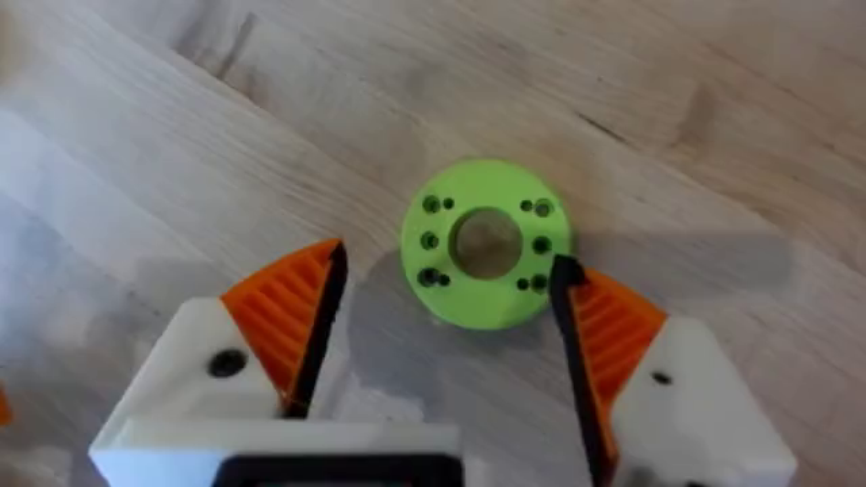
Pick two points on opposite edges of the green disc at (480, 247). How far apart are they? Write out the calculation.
Real size ≈ 8.6 cm
Edges: (449, 320), (516, 167)
Size in the image = √((516 - 449)² + (320 - 167)²) = 167 px
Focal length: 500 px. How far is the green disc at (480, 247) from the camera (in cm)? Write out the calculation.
Distance from the camera = focal length × real size / size in the image = 500 × 8.6 / 167 = 25.7 cm
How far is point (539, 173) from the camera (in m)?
0.270
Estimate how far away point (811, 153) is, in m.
0.251
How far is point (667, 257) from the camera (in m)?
0.257
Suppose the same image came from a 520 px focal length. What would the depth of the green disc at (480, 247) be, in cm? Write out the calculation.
Distance from the camera = focal length × real size / size in the image = 520 × 8.6 / 167 = 26.8 cm
